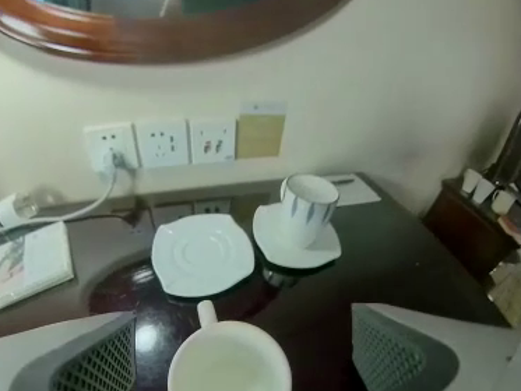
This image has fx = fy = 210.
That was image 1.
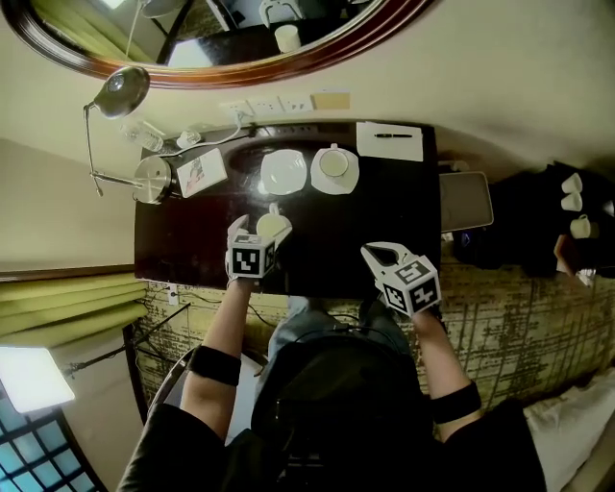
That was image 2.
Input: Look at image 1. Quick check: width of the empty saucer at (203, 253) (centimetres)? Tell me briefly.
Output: Maybe 14.5 centimetres.
